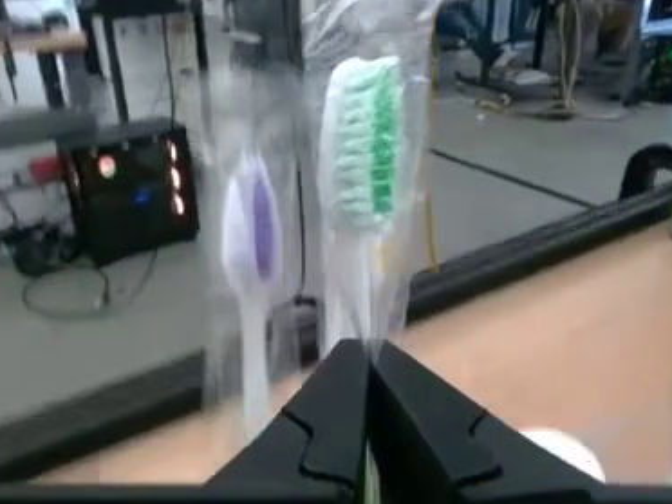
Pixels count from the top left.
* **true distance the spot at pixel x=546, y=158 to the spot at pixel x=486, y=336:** 10.3 feet
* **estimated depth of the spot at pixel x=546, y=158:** 10.7 feet
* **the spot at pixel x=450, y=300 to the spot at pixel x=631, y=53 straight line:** 14.5 feet
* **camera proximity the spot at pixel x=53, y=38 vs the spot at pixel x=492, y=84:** the spot at pixel x=53, y=38
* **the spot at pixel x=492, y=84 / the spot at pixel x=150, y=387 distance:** 14.2 feet
